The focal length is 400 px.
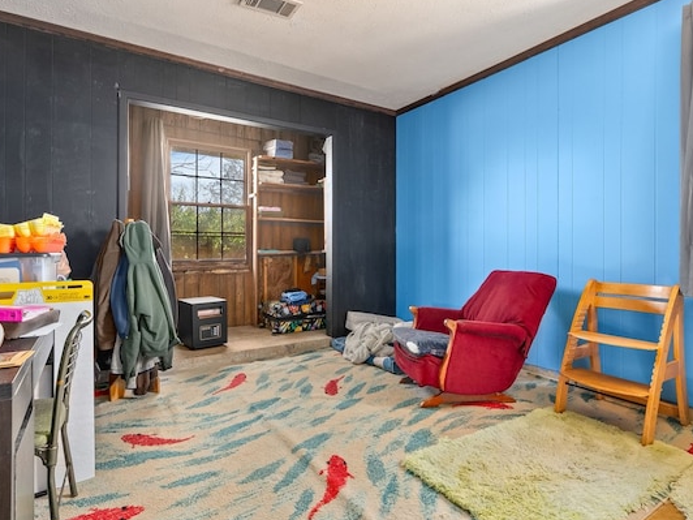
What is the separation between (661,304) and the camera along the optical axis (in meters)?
2.34

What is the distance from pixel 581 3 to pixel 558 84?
550 mm

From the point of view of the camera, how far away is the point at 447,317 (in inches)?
123

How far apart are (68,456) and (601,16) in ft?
12.9

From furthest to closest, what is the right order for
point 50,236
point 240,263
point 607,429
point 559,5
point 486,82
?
point 240,263
point 486,82
point 559,5
point 607,429
point 50,236

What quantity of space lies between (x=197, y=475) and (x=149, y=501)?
23 cm

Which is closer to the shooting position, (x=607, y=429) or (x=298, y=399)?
(x=607, y=429)

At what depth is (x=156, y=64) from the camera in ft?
10.4

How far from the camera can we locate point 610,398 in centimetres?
274

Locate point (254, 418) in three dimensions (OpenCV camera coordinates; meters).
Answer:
(-0.55, 0.95, 2.40)

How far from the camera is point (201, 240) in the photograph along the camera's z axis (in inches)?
178

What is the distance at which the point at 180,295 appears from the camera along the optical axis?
4.34m

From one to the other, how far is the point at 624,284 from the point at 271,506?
92.8 inches

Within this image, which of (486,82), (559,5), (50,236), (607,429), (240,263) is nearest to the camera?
(50,236)

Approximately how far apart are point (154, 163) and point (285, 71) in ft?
5.42

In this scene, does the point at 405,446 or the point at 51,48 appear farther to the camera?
the point at 51,48

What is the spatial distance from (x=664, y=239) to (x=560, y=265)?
0.67 m

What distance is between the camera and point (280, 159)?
451 cm

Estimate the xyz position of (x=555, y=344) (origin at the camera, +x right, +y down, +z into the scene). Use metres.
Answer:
(1.59, 0.65, 3.13)

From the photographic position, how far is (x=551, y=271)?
3.13 meters

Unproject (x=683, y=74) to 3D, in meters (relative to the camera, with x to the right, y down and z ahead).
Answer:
(1.88, -1.03, 2.31)

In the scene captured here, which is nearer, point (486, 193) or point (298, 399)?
point (298, 399)

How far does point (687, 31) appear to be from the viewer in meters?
2.28
